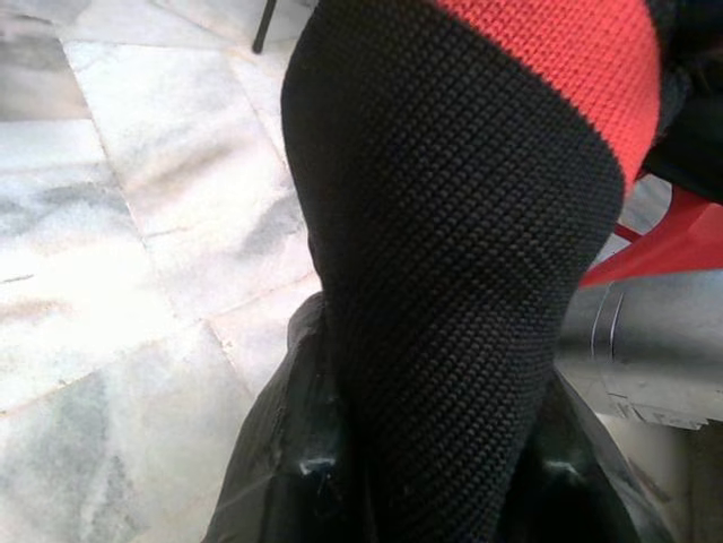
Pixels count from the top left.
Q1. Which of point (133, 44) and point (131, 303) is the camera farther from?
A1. I'd go with point (133, 44).

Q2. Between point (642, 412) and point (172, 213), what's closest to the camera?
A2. Point (642, 412) sits closer.

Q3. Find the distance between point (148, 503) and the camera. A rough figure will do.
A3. The depth is 68 cm.

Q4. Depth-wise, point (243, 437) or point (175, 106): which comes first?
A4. Point (243, 437) is nearer the lens.

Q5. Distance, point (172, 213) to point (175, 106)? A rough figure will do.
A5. Roughly 27 cm in a straight line.

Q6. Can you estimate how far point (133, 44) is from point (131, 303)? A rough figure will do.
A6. Straight line: 63 cm.

